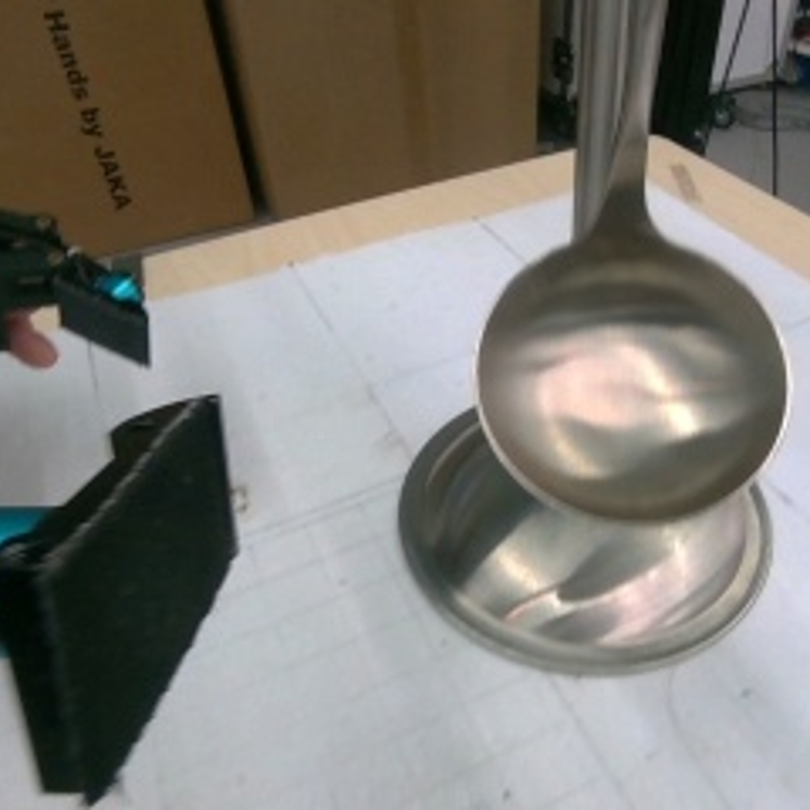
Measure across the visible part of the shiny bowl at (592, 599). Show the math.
Physical span: about 13.3 cm
Edges: (400, 512), (746, 603)
Span in pixels = sqrt((746 - 400)^2 + (603 - 512)^2) = 358 px
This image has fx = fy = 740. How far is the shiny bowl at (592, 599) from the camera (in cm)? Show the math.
Distance = focal length * physical span / span in pixels = 740 * 13.3 / 358 = 27.5 cm
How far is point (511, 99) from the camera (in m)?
1.865
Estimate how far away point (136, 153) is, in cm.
162.5
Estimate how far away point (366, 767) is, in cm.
22.5
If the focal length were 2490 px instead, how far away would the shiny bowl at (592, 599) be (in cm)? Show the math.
Distance = focal length * physical span / span in pixels = 2490 * 13.3 / 358 = 92.5 cm
